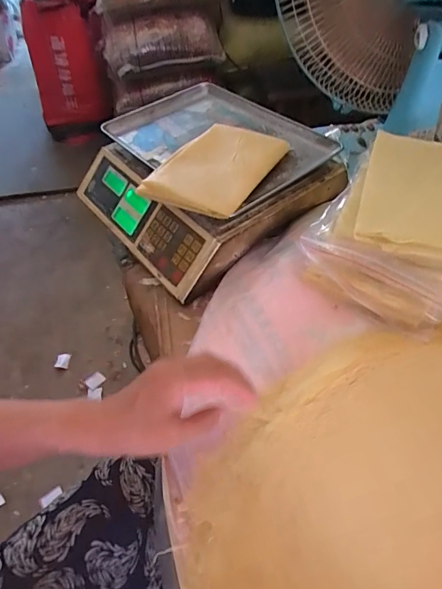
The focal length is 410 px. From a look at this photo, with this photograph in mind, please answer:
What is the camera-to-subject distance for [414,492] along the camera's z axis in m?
0.34

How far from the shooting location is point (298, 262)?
1.751ft

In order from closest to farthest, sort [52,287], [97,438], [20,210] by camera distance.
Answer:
[97,438], [52,287], [20,210]

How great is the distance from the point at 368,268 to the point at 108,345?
77.8 centimetres

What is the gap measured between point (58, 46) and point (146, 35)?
1.081ft

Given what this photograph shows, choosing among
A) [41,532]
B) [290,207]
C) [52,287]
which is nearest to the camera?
[41,532]

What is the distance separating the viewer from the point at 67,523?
0.43 metres

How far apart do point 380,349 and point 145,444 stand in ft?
0.88

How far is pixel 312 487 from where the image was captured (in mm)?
347

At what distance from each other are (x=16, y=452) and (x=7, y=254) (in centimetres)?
115.1

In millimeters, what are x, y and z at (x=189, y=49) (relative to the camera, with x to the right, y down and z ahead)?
(-112, -864, 1448)

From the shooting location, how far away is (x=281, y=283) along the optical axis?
1.721 feet

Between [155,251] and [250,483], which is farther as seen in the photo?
[155,251]

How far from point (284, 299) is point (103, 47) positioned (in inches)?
53.16

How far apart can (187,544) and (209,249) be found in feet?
1.10

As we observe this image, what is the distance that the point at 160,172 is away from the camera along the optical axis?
0.57 meters

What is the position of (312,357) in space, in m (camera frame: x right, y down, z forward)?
(0.100, 0.069, 0.453)

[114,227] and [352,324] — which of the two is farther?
[114,227]

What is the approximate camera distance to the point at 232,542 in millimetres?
336

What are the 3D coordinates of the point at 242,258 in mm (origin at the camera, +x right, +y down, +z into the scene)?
(31, -52, 589)

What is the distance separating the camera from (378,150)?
1.735 feet

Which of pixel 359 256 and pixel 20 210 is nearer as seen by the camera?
pixel 359 256

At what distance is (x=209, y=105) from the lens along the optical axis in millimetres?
753
